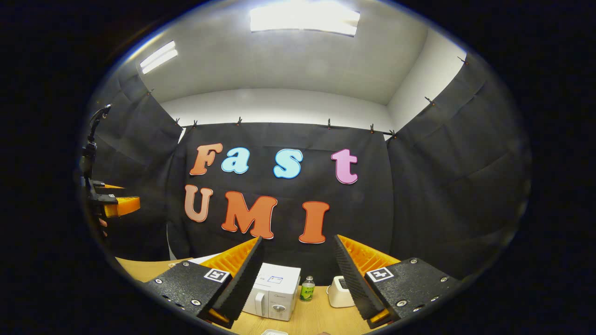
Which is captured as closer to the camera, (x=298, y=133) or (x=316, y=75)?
(x=298, y=133)

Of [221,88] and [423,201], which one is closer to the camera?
[423,201]

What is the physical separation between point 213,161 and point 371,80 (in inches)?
85.92

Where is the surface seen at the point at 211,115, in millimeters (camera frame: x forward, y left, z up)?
(1603, 1196, 857)

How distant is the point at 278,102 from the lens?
1.775 m

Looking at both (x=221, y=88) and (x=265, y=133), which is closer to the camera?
(x=265, y=133)

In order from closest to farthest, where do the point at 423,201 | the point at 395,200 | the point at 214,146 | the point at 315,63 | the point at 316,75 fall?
1. the point at 423,201
2. the point at 395,200
3. the point at 214,146
4. the point at 315,63
5. the point at 316,75

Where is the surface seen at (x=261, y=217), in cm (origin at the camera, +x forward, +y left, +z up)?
(82.2, 22.7, -31.7)

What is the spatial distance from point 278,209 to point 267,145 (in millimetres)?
498

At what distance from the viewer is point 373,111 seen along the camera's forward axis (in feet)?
5.849

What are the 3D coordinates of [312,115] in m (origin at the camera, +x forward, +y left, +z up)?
(1.708, -0.153, 0.784)

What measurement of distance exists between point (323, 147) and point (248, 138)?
0.546 m

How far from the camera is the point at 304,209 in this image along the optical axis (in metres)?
0.837

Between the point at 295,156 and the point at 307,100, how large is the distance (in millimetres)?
1313

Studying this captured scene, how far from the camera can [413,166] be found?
746 mm

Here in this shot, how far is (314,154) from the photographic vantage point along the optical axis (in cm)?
96.7

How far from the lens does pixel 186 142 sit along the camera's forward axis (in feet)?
3.039

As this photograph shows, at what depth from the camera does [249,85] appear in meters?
1.872

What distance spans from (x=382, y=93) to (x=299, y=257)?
243.5cm

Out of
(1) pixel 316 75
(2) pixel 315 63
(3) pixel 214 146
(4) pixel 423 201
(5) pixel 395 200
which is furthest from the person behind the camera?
(1) pixel 316 75

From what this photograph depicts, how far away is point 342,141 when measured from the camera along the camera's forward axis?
3.301 ft

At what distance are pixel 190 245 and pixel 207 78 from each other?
2.468 metres

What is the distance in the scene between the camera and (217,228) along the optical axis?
79.0 cm
